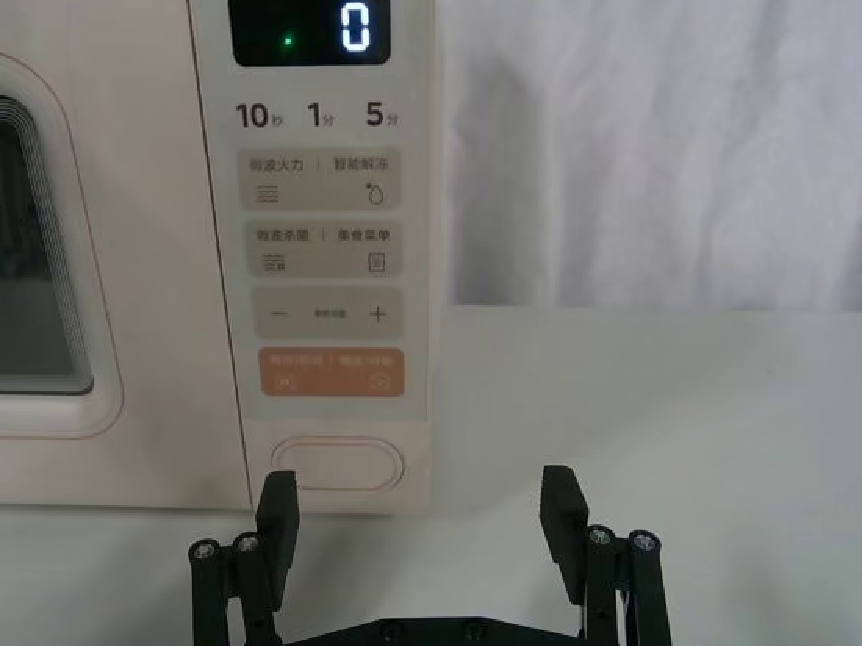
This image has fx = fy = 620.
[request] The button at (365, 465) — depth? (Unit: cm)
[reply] 26.7 cm
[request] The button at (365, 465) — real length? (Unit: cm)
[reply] 5.6 cm
